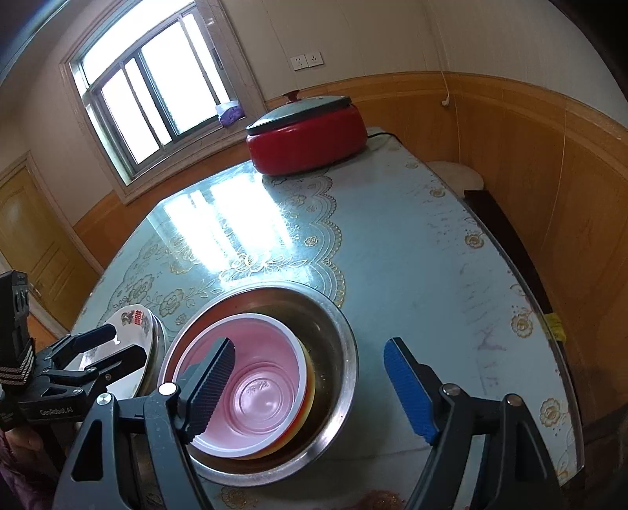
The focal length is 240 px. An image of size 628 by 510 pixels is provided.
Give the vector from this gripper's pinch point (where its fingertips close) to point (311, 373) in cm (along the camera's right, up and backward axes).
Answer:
(0.1, -3.1, -2.3)

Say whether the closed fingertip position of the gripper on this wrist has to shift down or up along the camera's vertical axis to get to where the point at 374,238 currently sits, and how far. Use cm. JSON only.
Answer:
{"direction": "up", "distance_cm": 8.2}

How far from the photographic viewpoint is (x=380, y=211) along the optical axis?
341 mm

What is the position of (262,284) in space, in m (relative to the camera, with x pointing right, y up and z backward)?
(-0.042, -0.010, -0.218)

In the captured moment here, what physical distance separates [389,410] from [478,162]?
1482 millimetres

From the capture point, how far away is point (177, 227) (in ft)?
1.879

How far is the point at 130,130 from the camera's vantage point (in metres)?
1.242

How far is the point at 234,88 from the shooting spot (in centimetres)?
104.5

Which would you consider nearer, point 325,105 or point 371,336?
point 371,336

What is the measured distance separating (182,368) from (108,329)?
11.7 centimetres

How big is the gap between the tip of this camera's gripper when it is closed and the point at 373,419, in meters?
0.094

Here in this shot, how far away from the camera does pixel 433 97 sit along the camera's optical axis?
0.996 m

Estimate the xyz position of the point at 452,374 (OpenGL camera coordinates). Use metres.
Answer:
(0.116, -0.081, -0.157)

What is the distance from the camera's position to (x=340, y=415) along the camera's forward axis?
0.121m

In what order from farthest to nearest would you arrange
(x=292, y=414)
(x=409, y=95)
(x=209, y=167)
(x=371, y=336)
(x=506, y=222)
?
(x=209, y=167), (x=409, y=95), (x=506, y=222), (x=371, y=336), (x=292, y=414)

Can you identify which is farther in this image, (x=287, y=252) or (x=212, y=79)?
(x=212, y=79)

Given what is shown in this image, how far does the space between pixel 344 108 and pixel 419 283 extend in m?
0.457

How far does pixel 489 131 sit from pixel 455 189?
1.297 feet

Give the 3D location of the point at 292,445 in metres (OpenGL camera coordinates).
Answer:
(-0.011, -0.111, -0.127)

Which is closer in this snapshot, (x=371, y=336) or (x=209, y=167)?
(x=371, y=336)

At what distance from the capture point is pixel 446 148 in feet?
4.007

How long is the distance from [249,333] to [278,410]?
7.0cm

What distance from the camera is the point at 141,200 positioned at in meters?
1.528

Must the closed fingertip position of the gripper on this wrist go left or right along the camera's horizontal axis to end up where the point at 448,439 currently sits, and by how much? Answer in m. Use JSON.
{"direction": "right", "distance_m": 0.040}

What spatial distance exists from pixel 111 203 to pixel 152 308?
1988 mm

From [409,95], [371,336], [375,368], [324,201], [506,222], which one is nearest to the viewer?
[375,368]

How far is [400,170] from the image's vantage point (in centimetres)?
41.7
